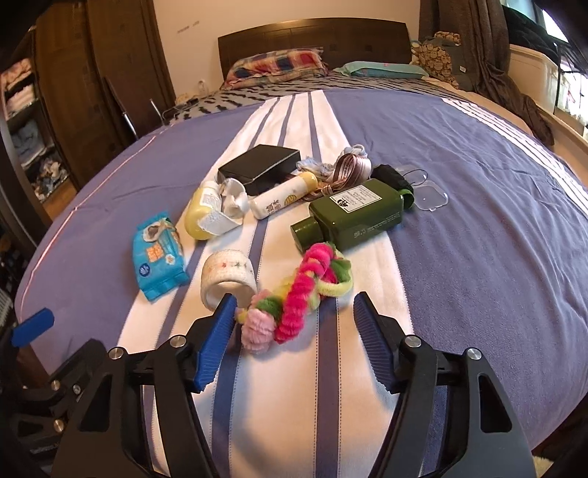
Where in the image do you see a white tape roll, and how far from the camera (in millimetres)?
(228, 281), 120 mm
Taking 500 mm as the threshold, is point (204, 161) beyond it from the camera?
No
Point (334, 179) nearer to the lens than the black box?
Yes
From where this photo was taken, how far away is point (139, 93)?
Maybe 1126 mm.
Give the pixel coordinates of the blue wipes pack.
(159, 254)
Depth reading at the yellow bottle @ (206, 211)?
Looks like 172 mm.
